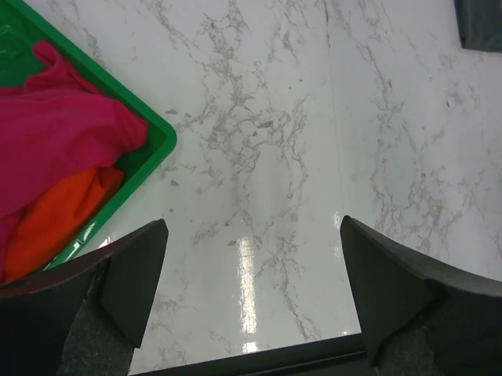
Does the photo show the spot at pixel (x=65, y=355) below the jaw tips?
Yes.
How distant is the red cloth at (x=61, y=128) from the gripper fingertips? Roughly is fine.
Roughly 219 millimetres.
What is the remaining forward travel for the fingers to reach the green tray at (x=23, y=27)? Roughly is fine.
Roughly 257 millimetres.
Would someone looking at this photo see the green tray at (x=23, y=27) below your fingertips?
No.
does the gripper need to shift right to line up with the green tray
No.
